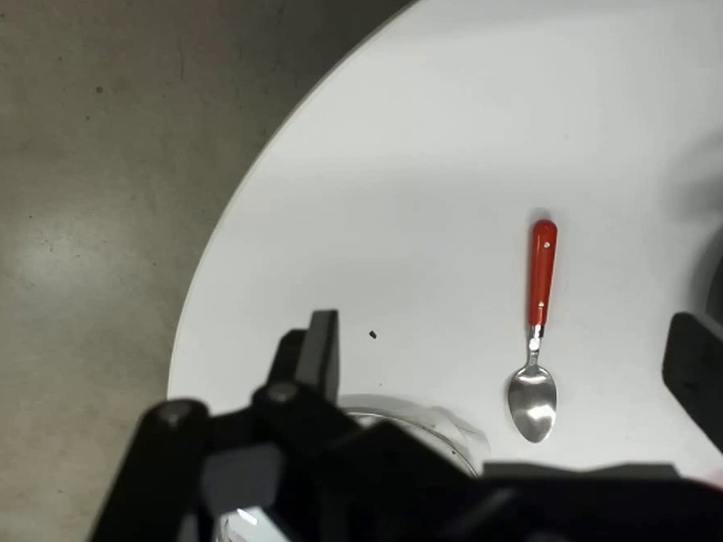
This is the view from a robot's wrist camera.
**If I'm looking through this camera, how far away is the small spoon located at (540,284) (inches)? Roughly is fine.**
17 inches

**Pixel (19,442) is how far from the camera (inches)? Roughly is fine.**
56 inches

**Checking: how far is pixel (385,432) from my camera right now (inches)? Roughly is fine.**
4 inches

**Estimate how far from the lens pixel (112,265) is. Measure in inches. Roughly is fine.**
48 inches

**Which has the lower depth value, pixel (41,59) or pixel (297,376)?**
pixel (297,376)

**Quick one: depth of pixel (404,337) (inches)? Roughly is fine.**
18 inches

